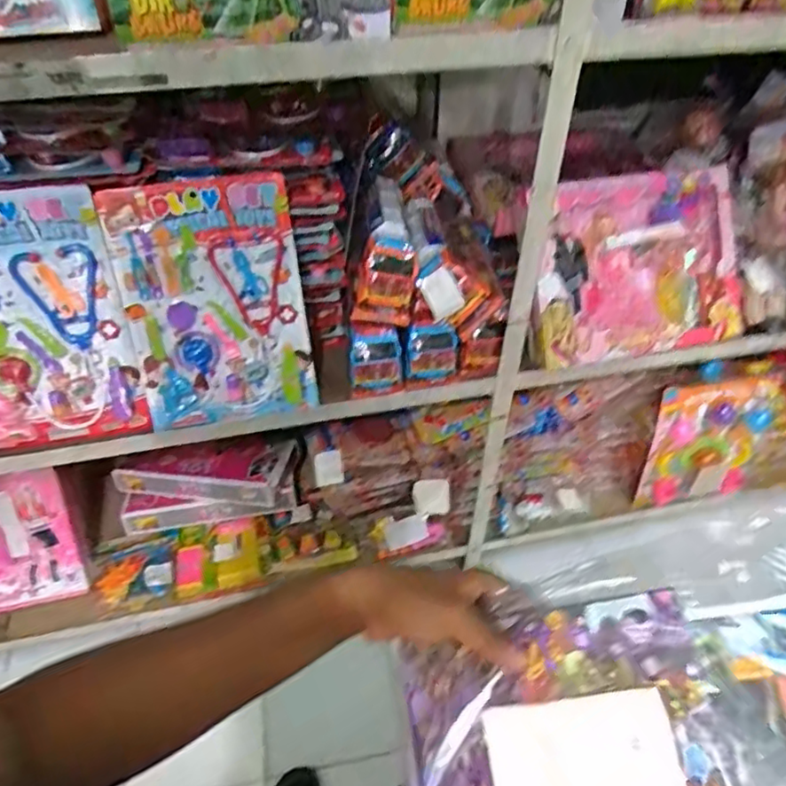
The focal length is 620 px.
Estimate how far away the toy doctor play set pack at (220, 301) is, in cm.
101.6
